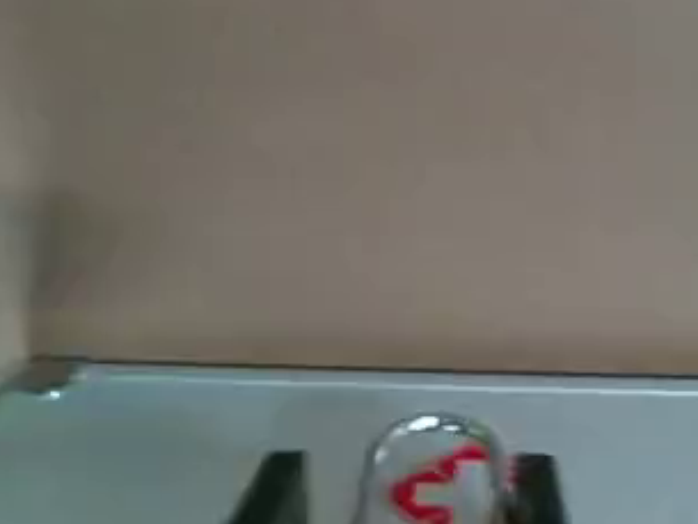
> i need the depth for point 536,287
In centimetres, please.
The depth is 21.7cm.
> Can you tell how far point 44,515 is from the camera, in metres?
0.186m or so.
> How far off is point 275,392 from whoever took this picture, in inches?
The depth is 8.7in.
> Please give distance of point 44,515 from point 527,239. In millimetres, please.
119mm
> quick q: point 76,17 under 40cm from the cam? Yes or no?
yes
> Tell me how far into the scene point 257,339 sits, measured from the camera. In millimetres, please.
The depth is 238mm.
